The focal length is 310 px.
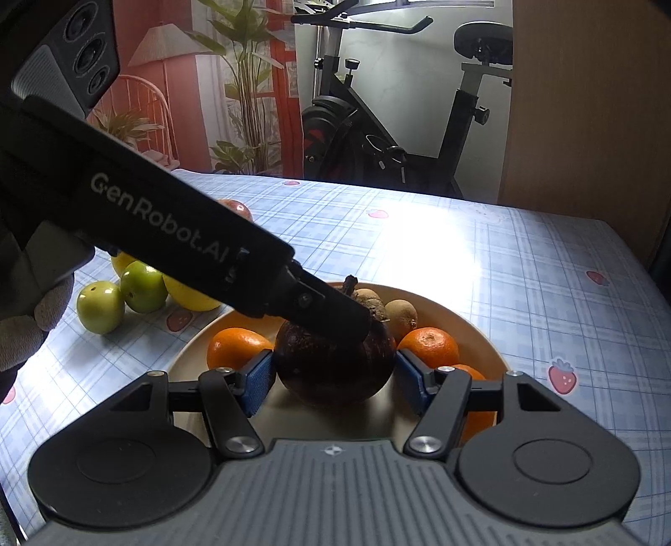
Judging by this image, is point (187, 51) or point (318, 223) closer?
point (318, 223)

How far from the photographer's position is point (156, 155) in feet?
2.74

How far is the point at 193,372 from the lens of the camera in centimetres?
16.9

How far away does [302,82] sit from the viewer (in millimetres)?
1186

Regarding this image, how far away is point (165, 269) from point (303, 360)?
70 mm

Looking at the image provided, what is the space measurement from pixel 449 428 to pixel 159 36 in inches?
43.10

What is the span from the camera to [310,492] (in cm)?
4.4

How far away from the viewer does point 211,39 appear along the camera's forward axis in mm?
752

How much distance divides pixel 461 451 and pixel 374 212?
34.5cm

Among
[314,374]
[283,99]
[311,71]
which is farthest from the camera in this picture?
[311,71]

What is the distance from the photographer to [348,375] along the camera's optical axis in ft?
0.39

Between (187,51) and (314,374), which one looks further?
(187,51)

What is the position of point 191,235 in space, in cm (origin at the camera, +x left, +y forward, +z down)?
(3.0, 6.3, -0.9)

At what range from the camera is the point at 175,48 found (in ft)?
2.27

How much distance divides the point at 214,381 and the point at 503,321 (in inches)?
8.32

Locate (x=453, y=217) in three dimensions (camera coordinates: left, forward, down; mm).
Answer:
(-149, 361, -73)

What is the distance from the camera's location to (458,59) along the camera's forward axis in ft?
2.96

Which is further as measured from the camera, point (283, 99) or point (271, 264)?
point (283, 99)

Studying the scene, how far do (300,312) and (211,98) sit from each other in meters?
1.04

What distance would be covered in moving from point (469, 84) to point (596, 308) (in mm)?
742

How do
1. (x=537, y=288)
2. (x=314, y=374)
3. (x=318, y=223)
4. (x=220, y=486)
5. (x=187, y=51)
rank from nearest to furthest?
(x=220, y=486) < (x=314, y=374) < (x=537, y=288) < (x=318, y=223) < (x=187, y=51)

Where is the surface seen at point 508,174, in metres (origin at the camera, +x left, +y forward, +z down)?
(-0.306, 0.462, -0.177)

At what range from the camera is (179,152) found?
88.4cm
